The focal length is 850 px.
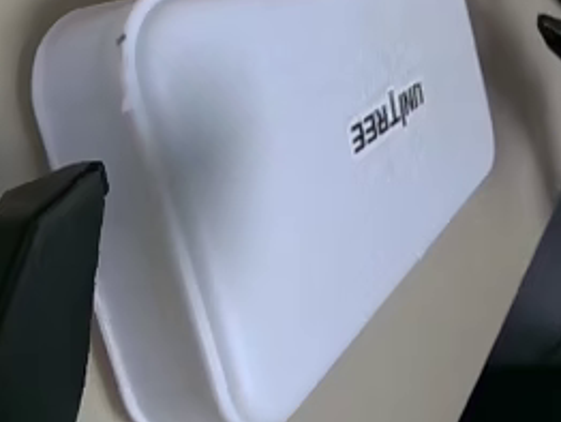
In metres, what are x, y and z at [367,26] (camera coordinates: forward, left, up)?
(0.217, -0.023, 0.048)

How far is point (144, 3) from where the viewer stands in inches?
5.81

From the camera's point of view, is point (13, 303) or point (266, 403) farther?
point (266, 403)

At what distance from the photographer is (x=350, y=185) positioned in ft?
0.658

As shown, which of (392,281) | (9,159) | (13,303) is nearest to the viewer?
(13,303)

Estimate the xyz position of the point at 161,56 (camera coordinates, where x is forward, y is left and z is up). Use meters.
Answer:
(0.147, 0.021, 0.027)

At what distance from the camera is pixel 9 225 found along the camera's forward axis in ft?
0.319

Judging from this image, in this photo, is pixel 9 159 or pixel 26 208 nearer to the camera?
pixel 26 208

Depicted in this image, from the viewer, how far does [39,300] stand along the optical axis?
0.095 meters

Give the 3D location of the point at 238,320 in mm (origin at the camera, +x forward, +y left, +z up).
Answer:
(159, 8, -20)

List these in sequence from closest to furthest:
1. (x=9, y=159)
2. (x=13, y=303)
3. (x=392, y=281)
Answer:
(x=13, y=303), (x=9, y=159), (x=392, y=281)

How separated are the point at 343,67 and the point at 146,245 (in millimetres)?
75

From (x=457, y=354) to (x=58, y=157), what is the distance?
214 mm

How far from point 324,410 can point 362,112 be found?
3.23 inches

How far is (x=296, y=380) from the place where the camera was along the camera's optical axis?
0.566ft

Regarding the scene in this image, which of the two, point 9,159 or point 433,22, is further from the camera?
point 433,22

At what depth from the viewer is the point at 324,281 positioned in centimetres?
18.6

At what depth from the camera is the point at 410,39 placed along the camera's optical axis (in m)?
0.244

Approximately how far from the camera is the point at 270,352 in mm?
166

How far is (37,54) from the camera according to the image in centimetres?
15.3

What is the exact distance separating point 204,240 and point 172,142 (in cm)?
1.9

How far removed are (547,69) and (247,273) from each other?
444mm

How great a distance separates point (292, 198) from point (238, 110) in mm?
24
